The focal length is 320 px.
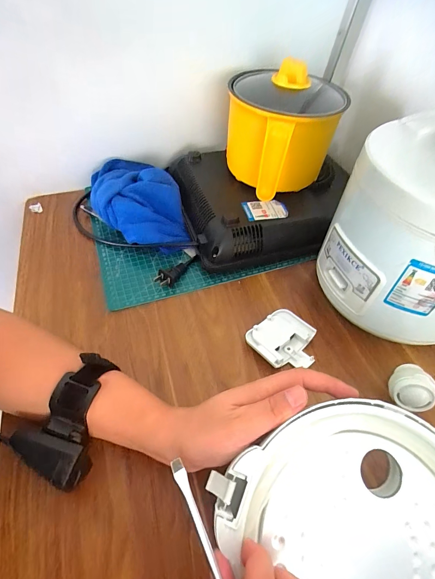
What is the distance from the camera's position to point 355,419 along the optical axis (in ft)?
0.849

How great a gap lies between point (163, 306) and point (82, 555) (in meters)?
0.261

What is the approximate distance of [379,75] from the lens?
524 mm

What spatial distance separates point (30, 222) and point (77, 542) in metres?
0.467

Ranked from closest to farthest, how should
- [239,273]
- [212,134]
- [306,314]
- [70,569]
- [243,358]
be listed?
[70,569] < [243,358] < [306,314] < [239,273] < [212,134]

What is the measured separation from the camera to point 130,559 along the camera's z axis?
0.264 metres

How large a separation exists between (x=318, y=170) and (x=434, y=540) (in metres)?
0.466

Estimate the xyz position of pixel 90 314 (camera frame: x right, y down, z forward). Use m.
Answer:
(-0.164, 0.033, 0.409)

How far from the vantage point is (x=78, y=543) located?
0.267 metres

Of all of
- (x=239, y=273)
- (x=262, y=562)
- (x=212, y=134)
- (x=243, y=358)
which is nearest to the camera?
(x=262, y=562)

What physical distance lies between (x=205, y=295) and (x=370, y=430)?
254 mm

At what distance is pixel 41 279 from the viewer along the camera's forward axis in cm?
46.2

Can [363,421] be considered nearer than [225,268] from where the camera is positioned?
Yes

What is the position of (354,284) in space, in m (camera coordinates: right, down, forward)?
(0.157, -0.005, 0.361)

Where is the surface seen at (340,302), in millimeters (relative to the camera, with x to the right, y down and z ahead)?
(152, 16, 391)

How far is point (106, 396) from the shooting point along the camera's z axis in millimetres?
282

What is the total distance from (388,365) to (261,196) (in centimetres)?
27.7

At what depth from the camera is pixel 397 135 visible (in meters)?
0.346

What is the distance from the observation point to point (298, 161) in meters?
0.460

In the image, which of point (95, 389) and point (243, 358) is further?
point (243, 358)

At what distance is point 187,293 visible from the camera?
17.38 inches

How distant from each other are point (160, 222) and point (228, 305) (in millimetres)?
169

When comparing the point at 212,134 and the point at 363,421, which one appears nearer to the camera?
the point at 363,421
